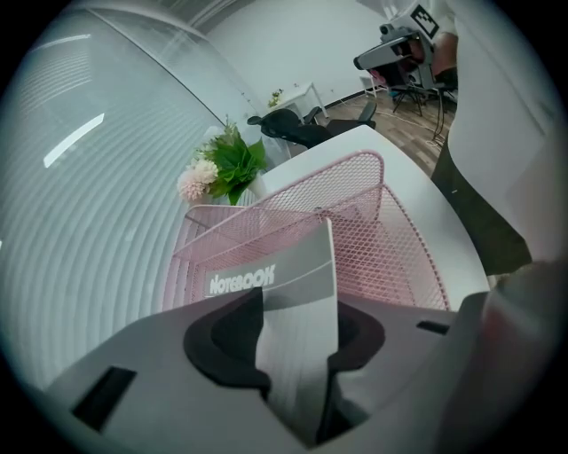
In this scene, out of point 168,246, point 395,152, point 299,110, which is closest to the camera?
point 168,246

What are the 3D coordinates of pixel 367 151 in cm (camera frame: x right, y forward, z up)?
(6.4, 8.4, 5.7)

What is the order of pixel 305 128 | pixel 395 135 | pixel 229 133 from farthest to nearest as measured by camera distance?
pixel 395 135 > pixel 305 128 > pixel 229 133

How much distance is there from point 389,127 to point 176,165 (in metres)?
2.267

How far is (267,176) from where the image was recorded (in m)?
0.657

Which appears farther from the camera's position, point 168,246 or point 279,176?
point 279,176

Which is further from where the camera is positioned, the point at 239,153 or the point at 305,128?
the point at 305,128

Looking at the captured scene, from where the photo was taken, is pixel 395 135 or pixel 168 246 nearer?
pixel 168 246

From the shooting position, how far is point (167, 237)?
220 mm

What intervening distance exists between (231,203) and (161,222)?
0.153 m

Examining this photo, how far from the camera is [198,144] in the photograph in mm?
371

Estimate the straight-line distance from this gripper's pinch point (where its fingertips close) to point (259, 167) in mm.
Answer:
278

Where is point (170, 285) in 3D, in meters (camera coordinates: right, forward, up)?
(-0.200, 0.184, -0.106)

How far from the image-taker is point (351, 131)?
0.496 metres

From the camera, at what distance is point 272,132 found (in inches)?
26.33

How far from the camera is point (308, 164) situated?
0.535 metres

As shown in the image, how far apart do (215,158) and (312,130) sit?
617mm

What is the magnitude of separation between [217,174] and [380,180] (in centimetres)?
25.3

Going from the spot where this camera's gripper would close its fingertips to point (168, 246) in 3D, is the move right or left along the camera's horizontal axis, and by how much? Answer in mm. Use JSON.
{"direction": "left", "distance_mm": 238}

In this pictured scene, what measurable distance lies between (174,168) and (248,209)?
1.034 feet

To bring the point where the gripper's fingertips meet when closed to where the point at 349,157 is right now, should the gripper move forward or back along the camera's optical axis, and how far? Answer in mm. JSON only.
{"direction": "back", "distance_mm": 22}

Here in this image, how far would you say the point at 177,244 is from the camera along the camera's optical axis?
22.4 cm

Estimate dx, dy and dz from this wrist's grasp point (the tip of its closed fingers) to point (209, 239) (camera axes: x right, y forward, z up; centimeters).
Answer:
(-10.8, 5.6, 3.4)

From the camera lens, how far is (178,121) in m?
0.309

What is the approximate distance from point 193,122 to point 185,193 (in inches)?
15.46

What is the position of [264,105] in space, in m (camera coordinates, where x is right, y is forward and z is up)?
(-0.311, 1.728, 1.968)

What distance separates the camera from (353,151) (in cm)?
44.0
